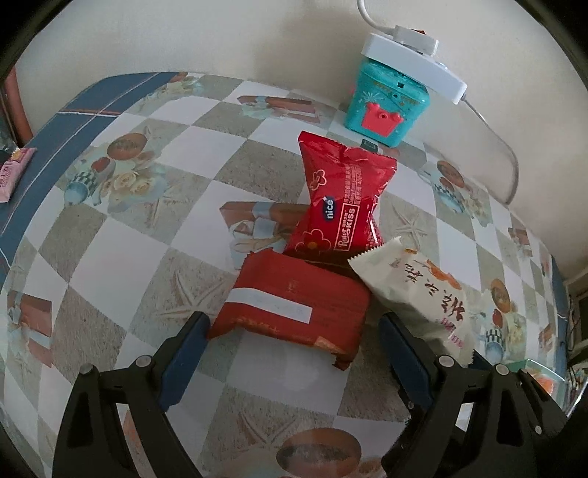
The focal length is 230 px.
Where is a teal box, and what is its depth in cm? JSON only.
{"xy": [388, 100], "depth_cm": 17.6}
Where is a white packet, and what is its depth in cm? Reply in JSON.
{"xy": [425, 298], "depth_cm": 10.5}
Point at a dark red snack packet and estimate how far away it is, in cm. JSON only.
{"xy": [282, 298], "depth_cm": 10.7}
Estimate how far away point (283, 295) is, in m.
0.107
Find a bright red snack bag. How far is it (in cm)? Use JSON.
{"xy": [346, 179], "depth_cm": 11.3}
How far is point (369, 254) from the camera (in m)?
0.125
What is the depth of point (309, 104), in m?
0.241
